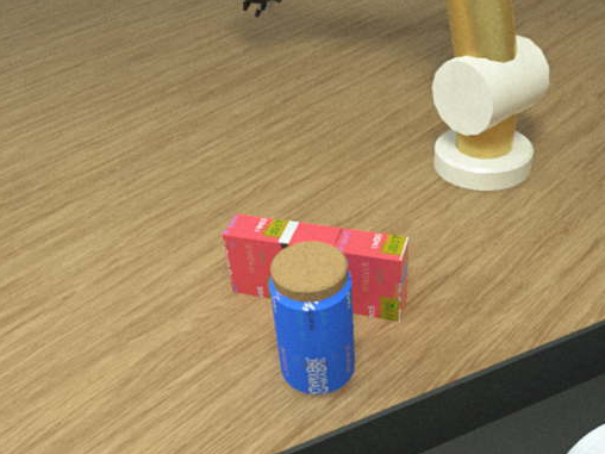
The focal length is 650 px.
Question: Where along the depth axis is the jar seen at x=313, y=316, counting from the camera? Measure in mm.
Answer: ~544 millimeters

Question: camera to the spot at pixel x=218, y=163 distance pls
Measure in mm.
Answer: ~959 millimeters

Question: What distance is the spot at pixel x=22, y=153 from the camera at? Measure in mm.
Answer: ~1033 millimeters

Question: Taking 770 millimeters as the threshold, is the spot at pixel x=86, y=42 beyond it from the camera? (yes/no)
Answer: yes

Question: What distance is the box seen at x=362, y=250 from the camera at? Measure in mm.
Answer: ~644 millimeters

